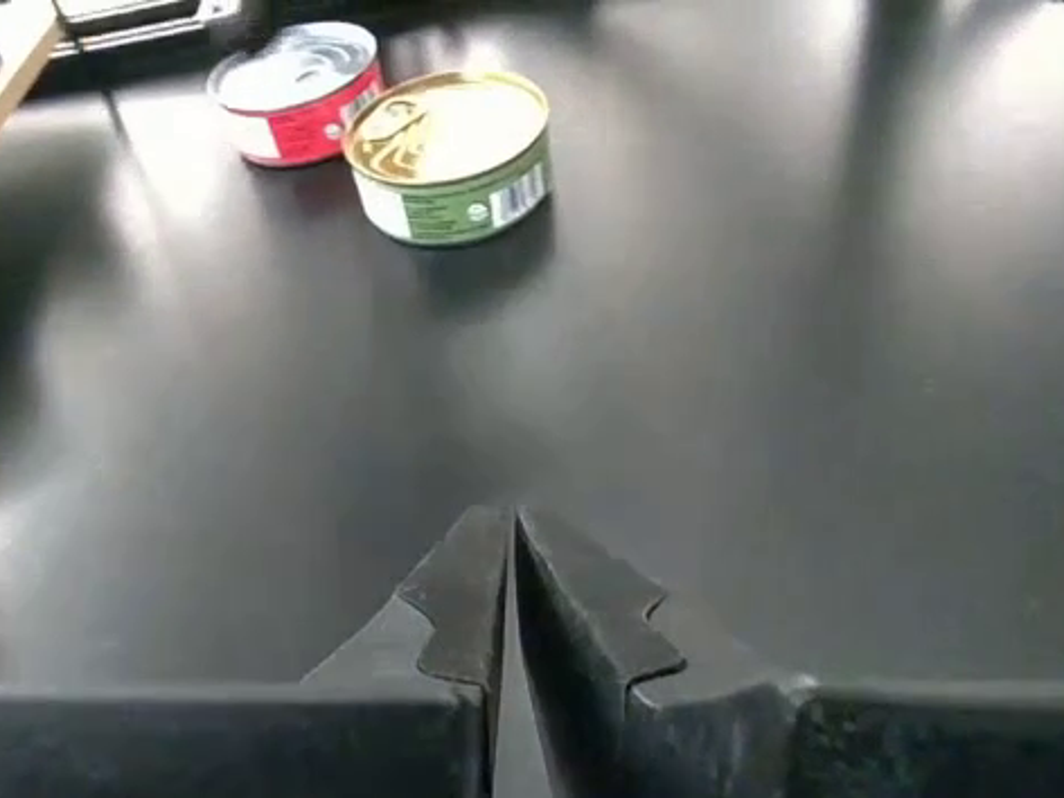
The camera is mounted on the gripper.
What's the gold-lidded green tin located at <447, 143>'s width in m? Leave out the unit. -> 0.079
Distance from camera: which is greater, the gold-lidded green tin located at <447, 143> or the can located at <291, 91>? -> can
